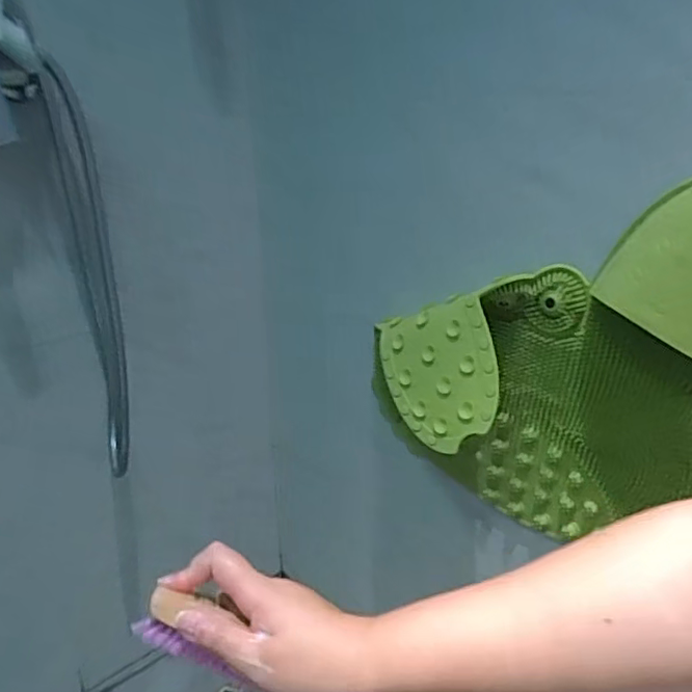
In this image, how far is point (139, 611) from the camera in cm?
107.0

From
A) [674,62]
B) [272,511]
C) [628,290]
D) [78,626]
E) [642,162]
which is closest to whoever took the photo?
[674,62]

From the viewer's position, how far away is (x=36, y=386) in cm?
88.7

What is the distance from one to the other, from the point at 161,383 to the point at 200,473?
227mm

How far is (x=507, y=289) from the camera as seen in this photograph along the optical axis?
0.646 meters

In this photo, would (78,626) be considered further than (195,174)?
No

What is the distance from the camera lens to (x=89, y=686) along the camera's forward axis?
1016 millimetres

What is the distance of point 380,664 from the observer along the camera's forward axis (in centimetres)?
35.6

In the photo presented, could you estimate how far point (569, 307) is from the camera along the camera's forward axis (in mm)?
624

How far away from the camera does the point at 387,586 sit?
102.7cm

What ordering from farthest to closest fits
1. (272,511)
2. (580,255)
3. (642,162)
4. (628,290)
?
(272,511) → (580,255) → (642,162) → (628,290)

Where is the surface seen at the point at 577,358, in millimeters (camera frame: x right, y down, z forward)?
(241, 14, 627)

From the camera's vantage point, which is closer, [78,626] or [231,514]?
[78,626]

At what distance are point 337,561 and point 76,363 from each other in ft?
1.993

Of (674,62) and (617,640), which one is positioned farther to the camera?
(674,62)

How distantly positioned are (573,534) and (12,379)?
0.781 m

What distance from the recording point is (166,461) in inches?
43.47

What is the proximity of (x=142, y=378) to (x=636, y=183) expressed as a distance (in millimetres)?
770

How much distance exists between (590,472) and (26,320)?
75.6 cm

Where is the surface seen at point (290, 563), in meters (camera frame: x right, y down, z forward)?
(-0.117, 0.460, 1.272)

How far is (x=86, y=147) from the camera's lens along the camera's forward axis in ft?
2.514

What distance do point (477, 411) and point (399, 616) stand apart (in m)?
0.293

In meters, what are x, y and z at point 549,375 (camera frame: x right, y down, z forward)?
(0.222, 0.032, 0.658)
